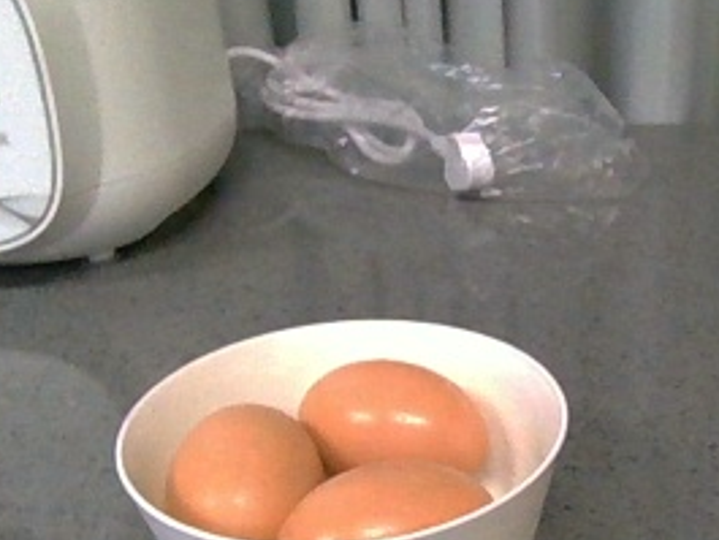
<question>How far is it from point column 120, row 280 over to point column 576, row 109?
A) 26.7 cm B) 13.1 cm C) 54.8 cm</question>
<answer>A) 26.7 cm</answer>
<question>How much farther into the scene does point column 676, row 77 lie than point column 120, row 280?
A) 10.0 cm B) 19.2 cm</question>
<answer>B) 19.2 cm</answer>
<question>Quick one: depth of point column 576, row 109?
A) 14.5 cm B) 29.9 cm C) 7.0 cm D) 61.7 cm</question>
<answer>D) 61.7 cm</answer>
